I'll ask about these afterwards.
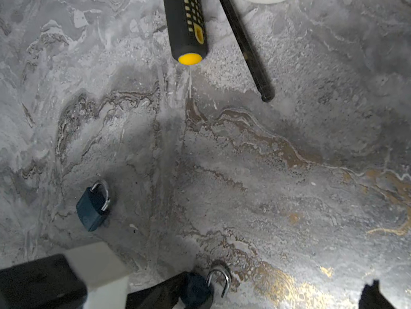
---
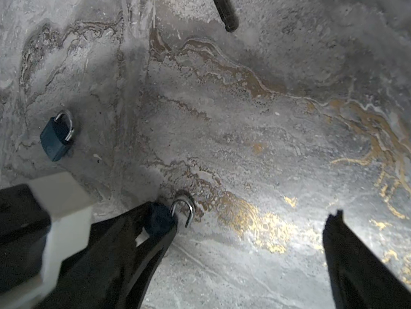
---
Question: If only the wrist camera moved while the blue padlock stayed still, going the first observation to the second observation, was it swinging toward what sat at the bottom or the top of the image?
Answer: the bottom

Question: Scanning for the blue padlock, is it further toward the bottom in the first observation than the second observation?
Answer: yes

